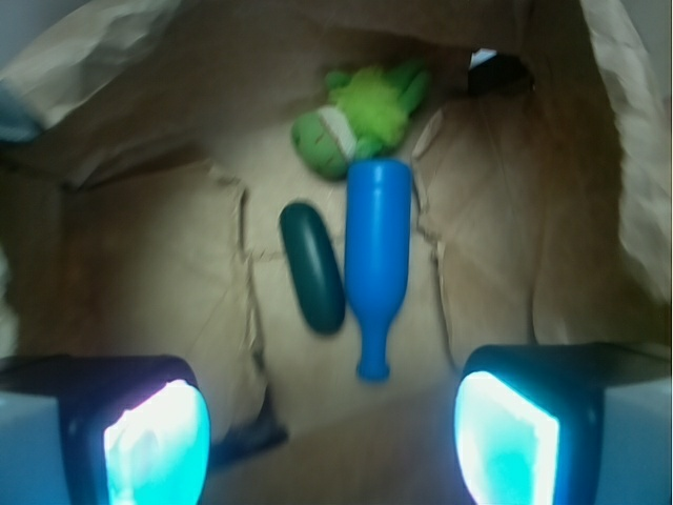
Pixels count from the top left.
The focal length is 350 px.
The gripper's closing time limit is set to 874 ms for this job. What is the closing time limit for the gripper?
874 ms

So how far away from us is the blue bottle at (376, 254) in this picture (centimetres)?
17.1

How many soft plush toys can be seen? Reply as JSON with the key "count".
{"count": 1}

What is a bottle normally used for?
It is normally used to hold and pour liquids.

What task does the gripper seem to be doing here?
Picking items from a paper bag

